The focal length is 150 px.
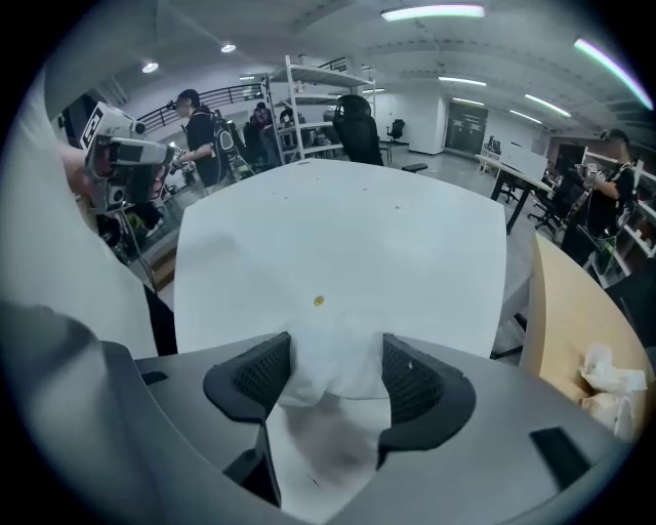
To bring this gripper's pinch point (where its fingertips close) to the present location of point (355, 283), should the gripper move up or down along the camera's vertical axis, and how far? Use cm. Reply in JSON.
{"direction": "up", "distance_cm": 3.0}

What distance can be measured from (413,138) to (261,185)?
21.988 ft

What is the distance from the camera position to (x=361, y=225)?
217 mm

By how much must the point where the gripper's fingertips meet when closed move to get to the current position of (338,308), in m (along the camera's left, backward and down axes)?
(-0.010, -0.025, -0.011)

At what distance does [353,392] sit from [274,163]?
3656 millimetres

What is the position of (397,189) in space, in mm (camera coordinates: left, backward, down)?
(-135, -307, -155)

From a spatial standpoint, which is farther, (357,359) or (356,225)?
(356,225)

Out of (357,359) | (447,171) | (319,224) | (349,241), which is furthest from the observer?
(447,171)

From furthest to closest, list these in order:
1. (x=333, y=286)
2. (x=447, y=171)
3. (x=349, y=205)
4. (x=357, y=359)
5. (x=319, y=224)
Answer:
(x=447, y=171), (x=349, y=205), (x=319, y=224), (x=333, y=286), (x=357, y=359)

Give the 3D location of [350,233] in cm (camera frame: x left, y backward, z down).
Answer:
(-2.0, -20.6, -3.6)

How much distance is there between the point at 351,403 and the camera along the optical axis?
80 mm

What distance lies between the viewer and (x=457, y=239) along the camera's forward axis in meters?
0.179

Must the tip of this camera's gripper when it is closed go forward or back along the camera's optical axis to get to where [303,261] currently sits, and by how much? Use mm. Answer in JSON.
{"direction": "forward", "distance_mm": 69}

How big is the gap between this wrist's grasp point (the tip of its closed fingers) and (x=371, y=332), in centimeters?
3.7

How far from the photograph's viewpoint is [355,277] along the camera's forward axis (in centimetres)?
15.4

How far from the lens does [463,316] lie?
0.360 feet

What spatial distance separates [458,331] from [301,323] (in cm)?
13.3

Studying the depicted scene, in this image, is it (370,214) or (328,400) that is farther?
(370,214)

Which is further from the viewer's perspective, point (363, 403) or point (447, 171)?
point (447, 171)

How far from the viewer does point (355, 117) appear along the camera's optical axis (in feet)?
2.391

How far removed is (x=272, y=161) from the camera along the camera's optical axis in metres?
2.778

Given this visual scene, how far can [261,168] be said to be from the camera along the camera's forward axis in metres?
2.961

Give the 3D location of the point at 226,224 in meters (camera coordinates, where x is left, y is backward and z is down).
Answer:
(0.222, -0.274, -0.074)

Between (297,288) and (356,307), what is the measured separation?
0.197 ft

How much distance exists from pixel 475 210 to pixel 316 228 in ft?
0.997

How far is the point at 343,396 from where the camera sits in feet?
0.275

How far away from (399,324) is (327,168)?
520 millimetres
